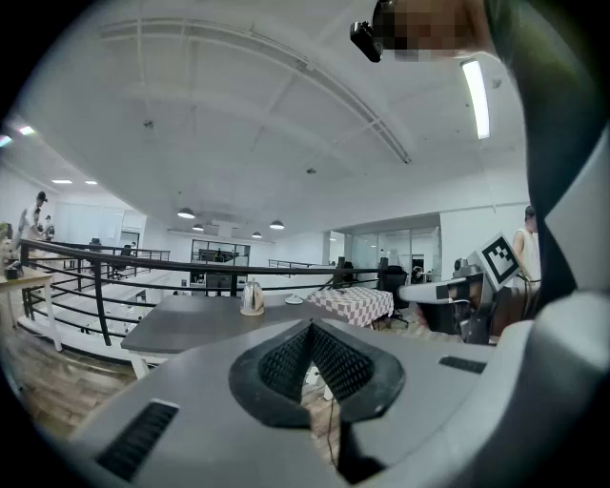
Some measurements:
Using depth, how far is the kettle located at (253, 297) from pixel (257, 135)? In centimetres, please. Answer in a sentence.
The kettle located at (253, 297) and pixel (257, 135) sit about 325 cm from each other.
Need to know if pixel (222, 174) is further from the camera than the kettle located at (253, 297). Yes or no?
yes
Find the distance between pixel (264, 244) and the camera. In centimetres, please. Answer in a sentence.
The estimated depth of pixel (264, 244) from the camera is 780 cm.
In this image, which is closer: pixel (176, 205) or pixel (257, 135)? Answer in a sentence.
Between pixel (176, 205) and pixel (257, 135), the one closer to the camera is pixel (257, 135).
Where along the depth axis is pixel (400, 275), counting from the camera? In centimetres, please. Answer in a sentence.
The scene depth at pixel (400, 275) is 260 cm.
depth of pixel (265, 146)
In centimetres, please. Answer in a sentence.
The camera is separated from pixel (265, 146) by 290 cm.
